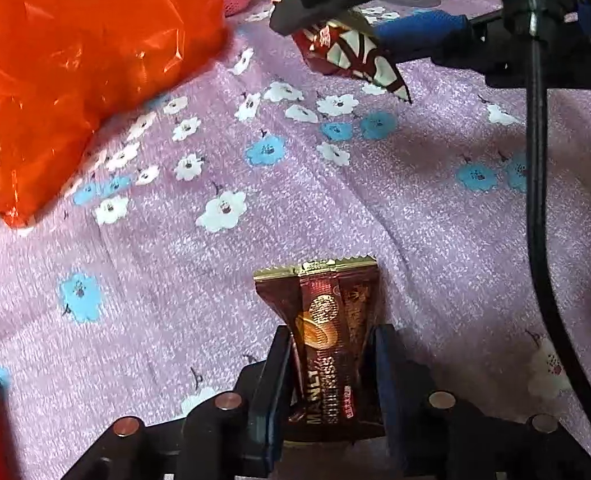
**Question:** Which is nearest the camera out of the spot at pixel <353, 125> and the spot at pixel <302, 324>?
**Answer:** spot at pixel <302, 324>

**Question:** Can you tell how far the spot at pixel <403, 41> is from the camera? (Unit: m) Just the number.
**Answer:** 0.117

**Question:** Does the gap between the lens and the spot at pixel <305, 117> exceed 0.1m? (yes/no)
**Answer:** Yes

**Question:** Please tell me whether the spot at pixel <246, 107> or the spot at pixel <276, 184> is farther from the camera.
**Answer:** spot at pixel <246, 107>

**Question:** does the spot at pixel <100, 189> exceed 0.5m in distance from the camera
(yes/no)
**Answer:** No

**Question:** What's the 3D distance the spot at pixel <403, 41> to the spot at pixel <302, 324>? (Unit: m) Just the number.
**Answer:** 0.116

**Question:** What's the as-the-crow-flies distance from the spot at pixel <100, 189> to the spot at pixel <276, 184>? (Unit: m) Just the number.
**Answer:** 0.116

